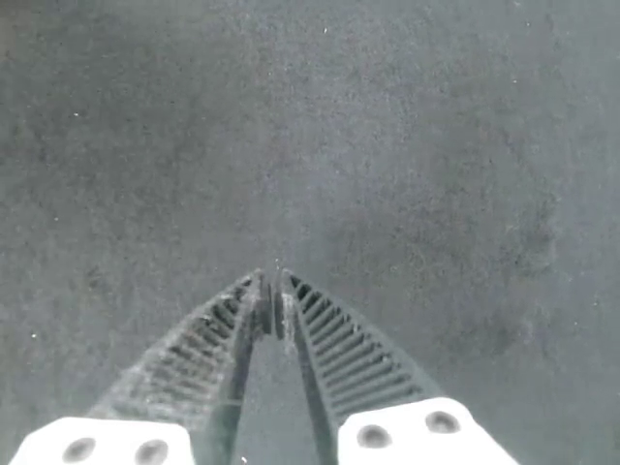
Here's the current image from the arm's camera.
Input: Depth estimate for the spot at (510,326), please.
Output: 205 mm
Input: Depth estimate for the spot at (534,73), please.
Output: 223 mm
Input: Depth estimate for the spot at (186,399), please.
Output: 84 mm
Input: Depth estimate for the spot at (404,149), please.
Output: 204 mm
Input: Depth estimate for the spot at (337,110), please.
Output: 200 mm
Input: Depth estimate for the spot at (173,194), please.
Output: 182 mm
